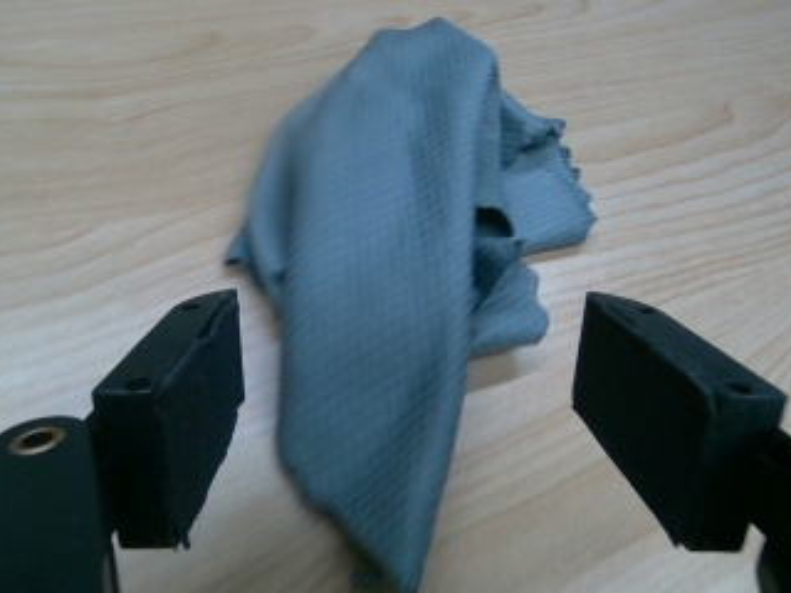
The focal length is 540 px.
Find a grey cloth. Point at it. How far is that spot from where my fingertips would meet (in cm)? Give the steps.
Where the fingertips would meet: at (404, 332), depth ≈ 11.4 cm
Grey cloth: at (414, 189), depth ≈ 15.2 cm
Forward = object depth − fingertip depth = 15.2 − 11.4 = 3.8 cm
Right of the fingertips ≈ 0.6 cm
Down from the fingertips ≈ -3.8 cm
Distance = √(forward² + right² + down²) = √(3.8² + 0.6² + (-3.8)²) = 5.4 cm
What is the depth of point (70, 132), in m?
0.185
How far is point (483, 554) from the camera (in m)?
0.129
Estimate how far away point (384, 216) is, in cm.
14.8
